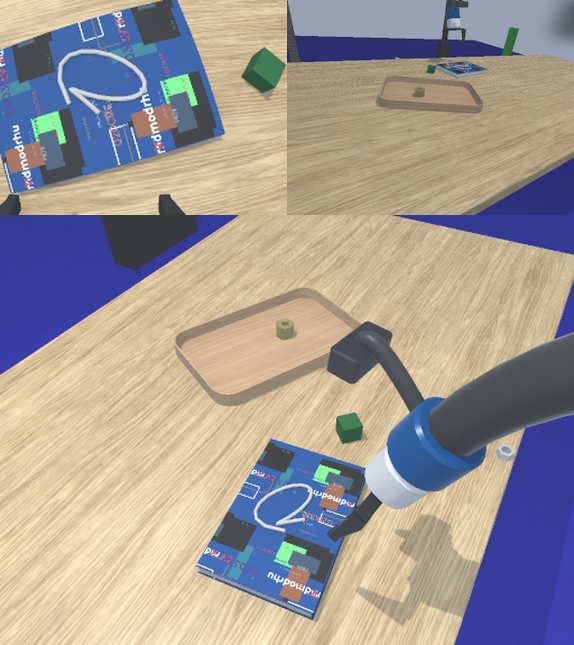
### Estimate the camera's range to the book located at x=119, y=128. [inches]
9.2 in

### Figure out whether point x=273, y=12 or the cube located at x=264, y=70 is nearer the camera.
the cube located at x=264, y=70

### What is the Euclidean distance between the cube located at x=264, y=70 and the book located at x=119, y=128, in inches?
5.7 in

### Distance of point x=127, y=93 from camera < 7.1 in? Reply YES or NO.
NO

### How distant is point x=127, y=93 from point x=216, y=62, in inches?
3.8 in

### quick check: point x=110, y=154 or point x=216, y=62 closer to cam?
point x=110, y=154

